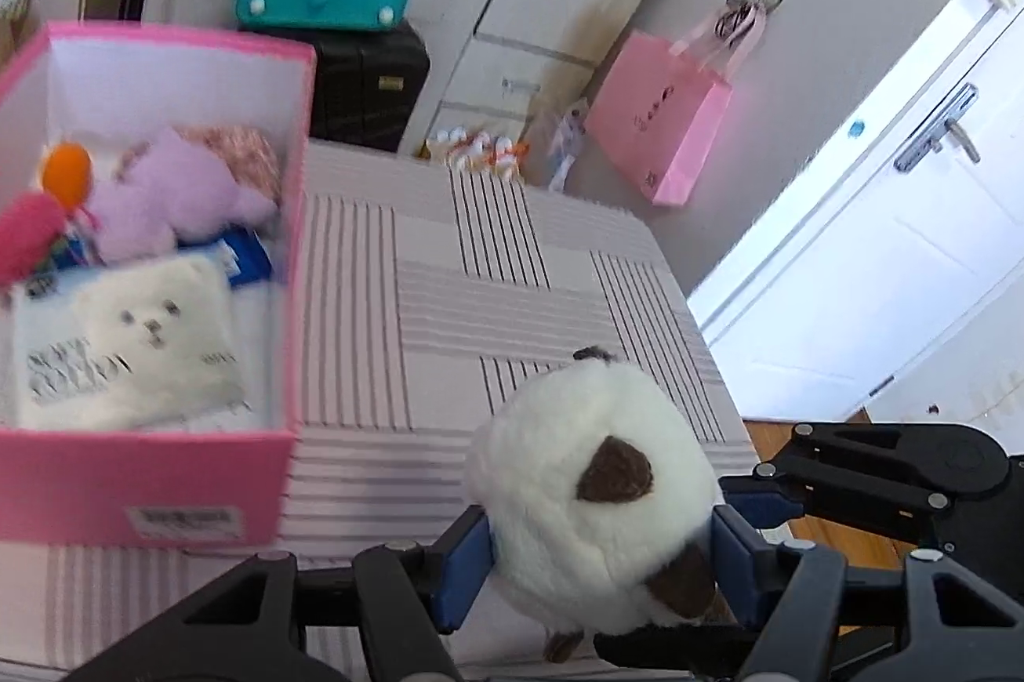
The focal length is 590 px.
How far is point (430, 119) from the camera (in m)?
1.218
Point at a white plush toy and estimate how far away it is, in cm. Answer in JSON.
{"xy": [593, 481], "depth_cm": 13.8}
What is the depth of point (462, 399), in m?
0.352
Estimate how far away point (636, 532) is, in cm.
13.4
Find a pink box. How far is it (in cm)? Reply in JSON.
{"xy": [176, 478], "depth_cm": 15.8}
